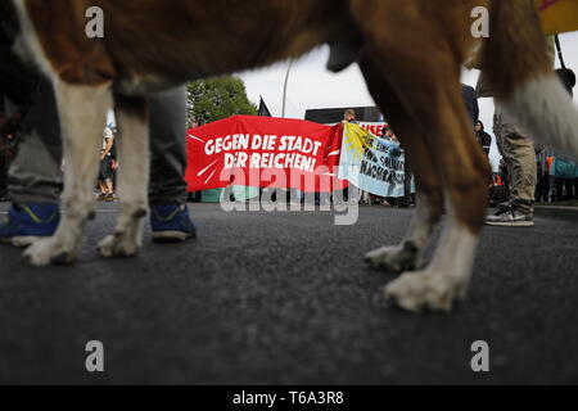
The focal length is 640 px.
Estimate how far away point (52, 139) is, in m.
1.961
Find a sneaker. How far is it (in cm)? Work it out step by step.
Location: (510, 218)
Edge pixels: (486, 217), (533, 218)
Apparent size = sqrt((533 - 486)**2 + (218 - 217)**2) = 47 px
Actual size ~ 24.0 cm
Distance from the camera = focal length * actual size / apparent size = 640 * 24.0 / 47 = 326.8 cm
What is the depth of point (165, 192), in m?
2.091
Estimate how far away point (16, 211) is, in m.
1.930
